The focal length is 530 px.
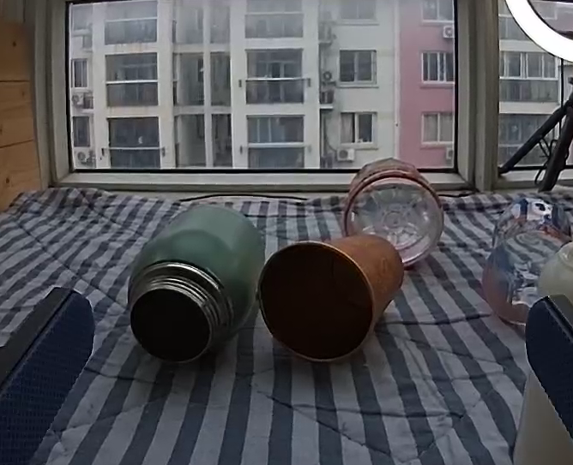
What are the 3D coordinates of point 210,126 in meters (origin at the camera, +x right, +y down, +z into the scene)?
(-0.120, -0.165, 0.815)

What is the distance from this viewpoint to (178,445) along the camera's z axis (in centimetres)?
22.6

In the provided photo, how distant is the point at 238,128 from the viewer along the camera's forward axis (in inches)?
32.01

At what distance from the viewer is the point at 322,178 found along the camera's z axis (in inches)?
31.78

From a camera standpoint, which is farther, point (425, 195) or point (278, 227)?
point (278, 227)

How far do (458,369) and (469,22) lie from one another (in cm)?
61.3

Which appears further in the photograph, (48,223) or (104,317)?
(48,223)

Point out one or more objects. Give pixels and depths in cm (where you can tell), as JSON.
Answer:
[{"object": "brown cup", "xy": [330, 299], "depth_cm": 33.4}, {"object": "green flask", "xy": [197, 282], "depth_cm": 28.8}, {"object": "clear pink cup", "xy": [395, 209]}, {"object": "striped bedspread", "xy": [309, 453], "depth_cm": 22.1}]

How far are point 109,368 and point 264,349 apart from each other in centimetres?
9.3

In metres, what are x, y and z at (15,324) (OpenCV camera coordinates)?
(-0.186, 0.070, 0.329)

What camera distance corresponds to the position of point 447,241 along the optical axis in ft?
1.664

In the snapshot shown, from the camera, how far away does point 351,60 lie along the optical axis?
2.529 ft

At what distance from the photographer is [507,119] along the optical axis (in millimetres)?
775

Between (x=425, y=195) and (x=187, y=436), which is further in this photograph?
(x=425, y=195)

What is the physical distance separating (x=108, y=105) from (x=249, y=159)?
25.1cm

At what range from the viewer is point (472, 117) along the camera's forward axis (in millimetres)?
758

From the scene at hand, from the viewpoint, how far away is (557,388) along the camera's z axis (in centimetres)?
9.4

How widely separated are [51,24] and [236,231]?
0.619 meters
